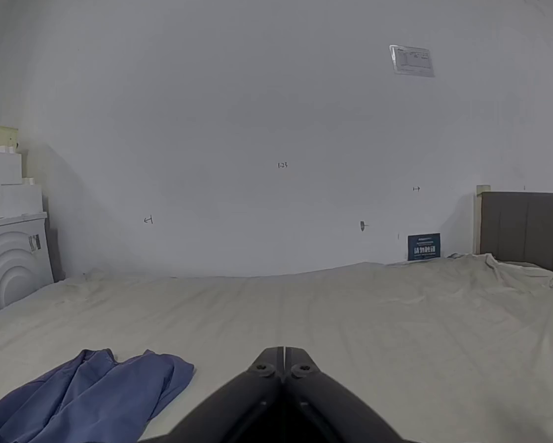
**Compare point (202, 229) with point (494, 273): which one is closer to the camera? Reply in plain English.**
Between point (202, 229) and point (494, 273), the one more in the foreground is point (494, 273).

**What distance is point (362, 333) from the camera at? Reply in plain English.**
The estimated depth of point (362, 333) from the camera is 58.9 cm.

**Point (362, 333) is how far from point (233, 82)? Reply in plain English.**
The distance of point (233, 82) from point (362, 333) is about 112.4 cm.

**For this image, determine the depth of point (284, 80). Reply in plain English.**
Measured from the camera, point (284, 80) is 115.2 cm away.

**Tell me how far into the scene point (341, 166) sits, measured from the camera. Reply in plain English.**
The range from the camera to point (341, 166) is 117.9 cm.

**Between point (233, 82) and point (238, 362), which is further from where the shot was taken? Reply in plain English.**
In this photo, of point (238, 362) and point (233, 82), the more distant one is point (233, 82).

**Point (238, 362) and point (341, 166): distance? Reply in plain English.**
The distance from point (238, 362) to point (341, 166) is 92.2 cm.

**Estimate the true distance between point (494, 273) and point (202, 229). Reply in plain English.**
The Euclidean distance from point (494, 273) to point (202, 229) measures 119.5 cm.

